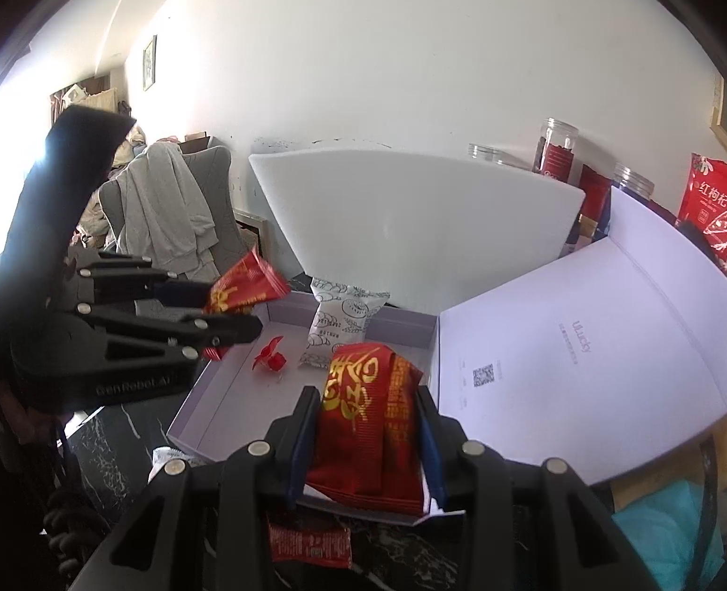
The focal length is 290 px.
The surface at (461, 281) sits 33cm from the camera.
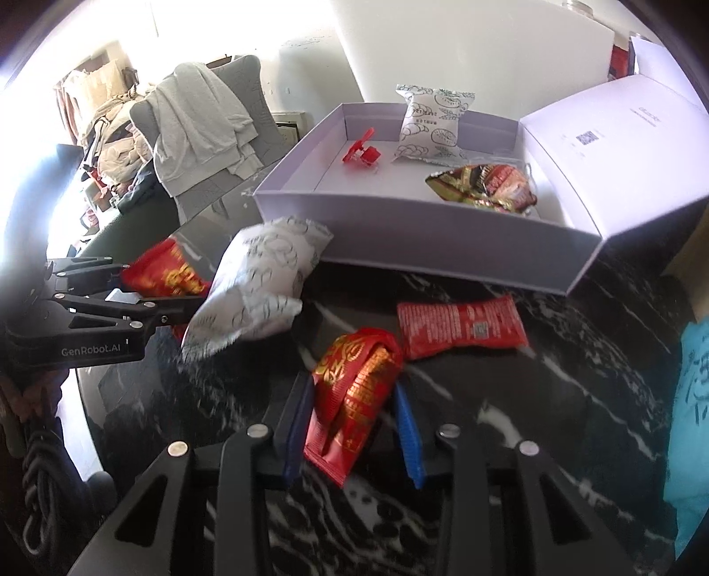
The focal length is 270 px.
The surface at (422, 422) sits 8cm from the camera.
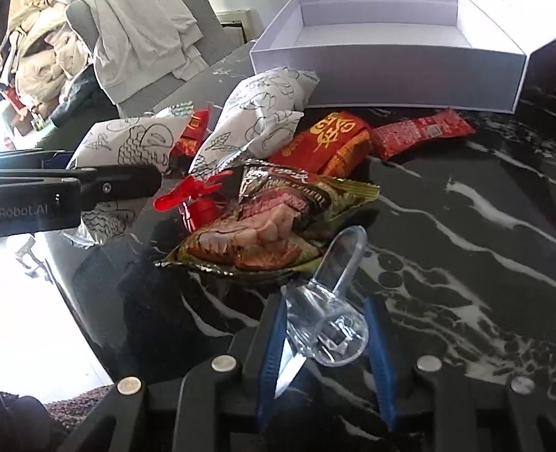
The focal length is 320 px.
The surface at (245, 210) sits 16cm from the camera.
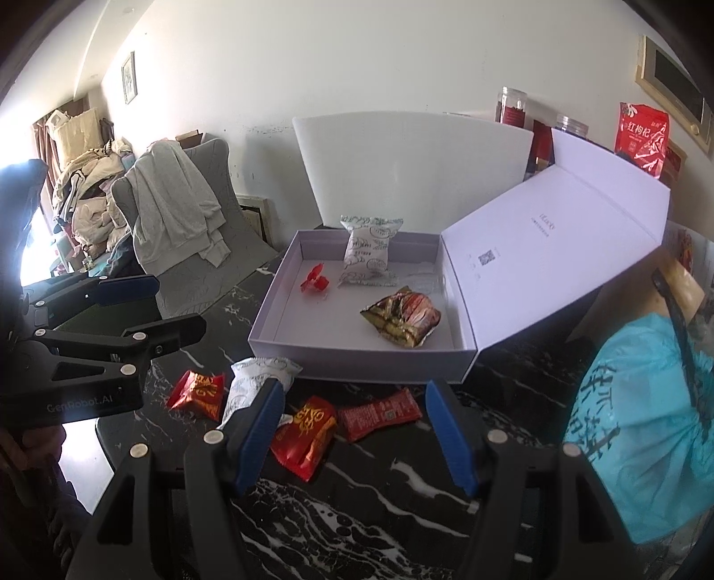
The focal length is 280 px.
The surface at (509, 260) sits 26cm from the camera.
